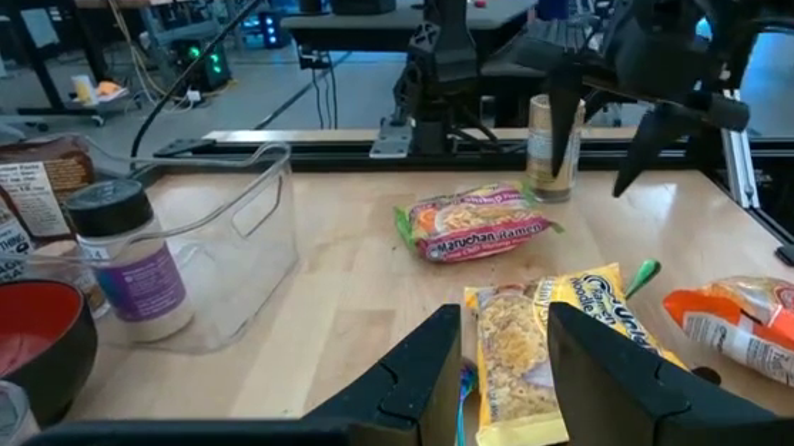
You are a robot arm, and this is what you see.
the red bowl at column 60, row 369 L/R of the gripper ... Left.
forward end effector travel left to the teal spoon at column 649, row 270 ... 25.8 cm.
the teal spoon at column 649, row 270 lateral position vs fingertips ... 14.9 cm to the right.
